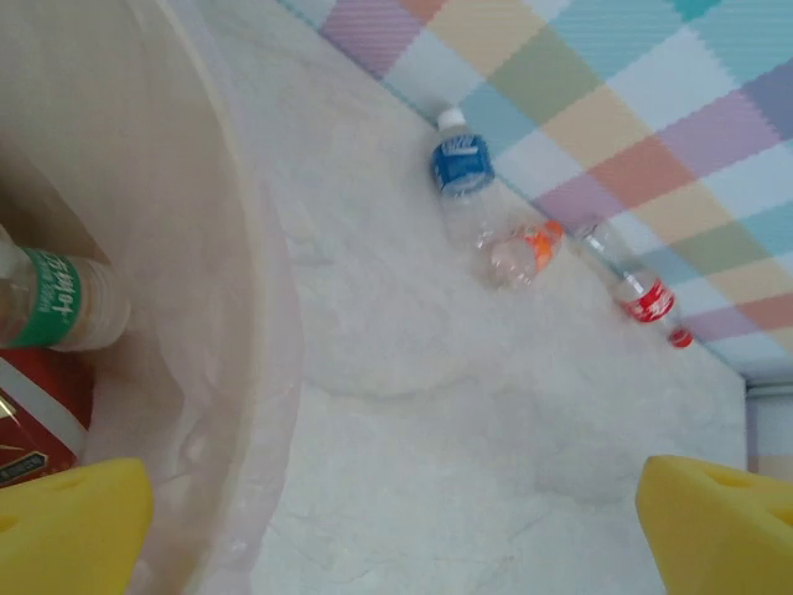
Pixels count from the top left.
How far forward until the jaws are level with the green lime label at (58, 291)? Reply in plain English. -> The gripper's remaining advance to be level with the green lime label at (58, 291) is 9.7cm.
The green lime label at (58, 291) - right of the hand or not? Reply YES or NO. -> NO
